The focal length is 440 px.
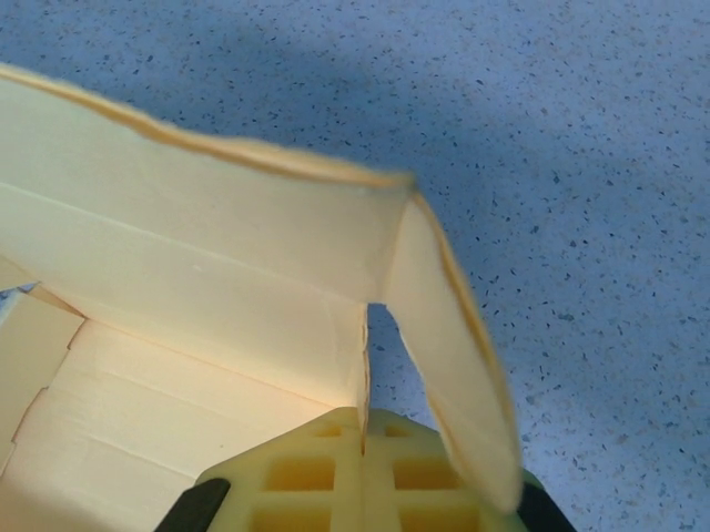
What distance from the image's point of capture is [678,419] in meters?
0.20

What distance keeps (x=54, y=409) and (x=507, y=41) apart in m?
0.31

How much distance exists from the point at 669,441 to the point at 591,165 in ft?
0.46

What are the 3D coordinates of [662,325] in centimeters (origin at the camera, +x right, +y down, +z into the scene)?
(14.9, 2.7, 21.0)

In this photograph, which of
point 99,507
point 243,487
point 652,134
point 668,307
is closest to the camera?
point 243,487

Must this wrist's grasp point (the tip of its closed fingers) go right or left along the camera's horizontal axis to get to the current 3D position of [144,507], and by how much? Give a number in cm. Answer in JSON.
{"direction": "left", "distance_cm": 9.5}

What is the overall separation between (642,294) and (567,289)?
0.04 meters

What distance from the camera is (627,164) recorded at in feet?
0.76

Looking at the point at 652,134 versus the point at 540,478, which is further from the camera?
the point at 652,134

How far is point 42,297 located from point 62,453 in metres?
0.07

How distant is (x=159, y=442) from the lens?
0.20m

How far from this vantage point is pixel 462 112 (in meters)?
0.24

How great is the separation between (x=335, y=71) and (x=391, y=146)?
0.06 metres

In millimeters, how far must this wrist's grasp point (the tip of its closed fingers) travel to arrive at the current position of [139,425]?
150

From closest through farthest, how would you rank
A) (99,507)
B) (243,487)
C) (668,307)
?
1. (243,487)
2. (99,507)
3. (668,307)

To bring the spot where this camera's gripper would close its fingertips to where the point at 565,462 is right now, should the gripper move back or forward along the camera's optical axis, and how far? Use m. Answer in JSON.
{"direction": "forward", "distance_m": 0.102}

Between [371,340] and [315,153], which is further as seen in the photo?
[315,153]

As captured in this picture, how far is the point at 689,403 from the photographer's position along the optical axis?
200 mm

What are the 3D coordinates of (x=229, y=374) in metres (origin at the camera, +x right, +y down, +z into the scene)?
(-0.060, 0.048, 0.203)

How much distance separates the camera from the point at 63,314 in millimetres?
194

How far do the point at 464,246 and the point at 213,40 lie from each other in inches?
7.61

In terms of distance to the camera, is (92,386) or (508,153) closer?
(92,386)

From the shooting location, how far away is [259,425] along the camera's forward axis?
0.646 feet

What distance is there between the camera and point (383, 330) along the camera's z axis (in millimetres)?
212

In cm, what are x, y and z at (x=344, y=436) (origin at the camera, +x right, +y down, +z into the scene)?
(-0.2, 3.0, 7.8)

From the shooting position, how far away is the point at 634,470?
19.3 centimetres

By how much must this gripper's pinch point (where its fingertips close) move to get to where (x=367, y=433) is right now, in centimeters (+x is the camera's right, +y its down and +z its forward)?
(0.1, -0.5, -1.5)
